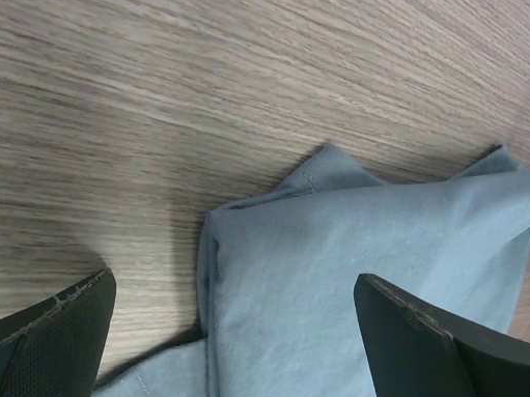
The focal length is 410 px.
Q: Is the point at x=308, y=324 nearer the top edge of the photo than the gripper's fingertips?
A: No
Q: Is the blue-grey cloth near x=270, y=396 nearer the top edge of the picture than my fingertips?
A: No
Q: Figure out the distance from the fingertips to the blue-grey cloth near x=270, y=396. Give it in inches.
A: About 3.0 inches
